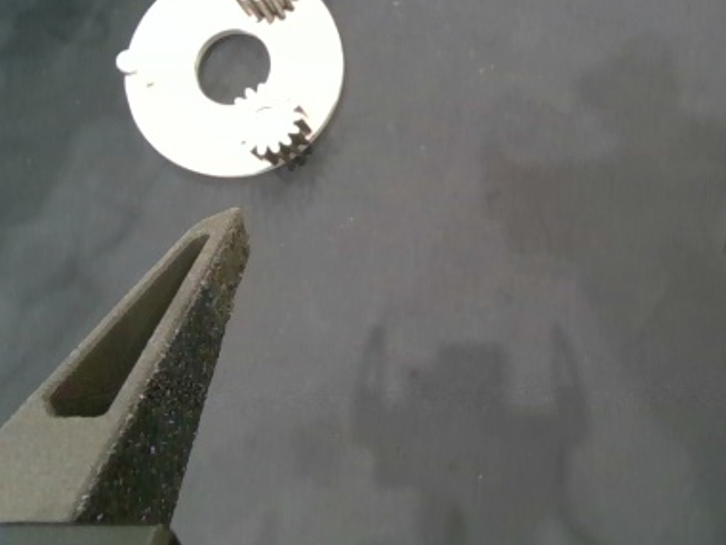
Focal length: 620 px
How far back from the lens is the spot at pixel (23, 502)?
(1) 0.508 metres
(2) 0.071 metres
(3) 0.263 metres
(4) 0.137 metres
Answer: 2
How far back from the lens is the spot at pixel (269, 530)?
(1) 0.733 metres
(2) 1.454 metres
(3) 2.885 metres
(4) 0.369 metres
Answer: 4
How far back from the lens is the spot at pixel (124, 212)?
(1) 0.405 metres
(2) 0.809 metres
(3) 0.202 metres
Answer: 1
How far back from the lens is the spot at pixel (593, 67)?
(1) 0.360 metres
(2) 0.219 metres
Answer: 1
